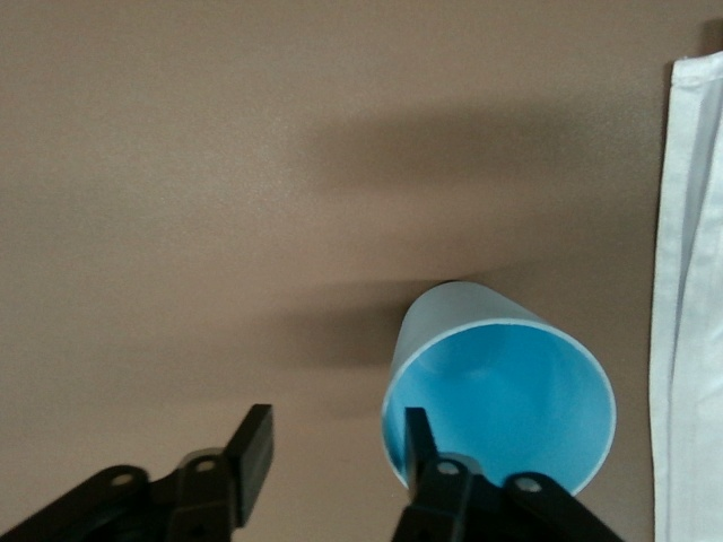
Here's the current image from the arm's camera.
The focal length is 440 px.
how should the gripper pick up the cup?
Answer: pinch gently by the rim or wall
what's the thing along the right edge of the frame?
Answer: folded white cloth
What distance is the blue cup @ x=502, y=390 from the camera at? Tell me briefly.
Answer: Around 8.1in.
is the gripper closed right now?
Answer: no, jaws are apart
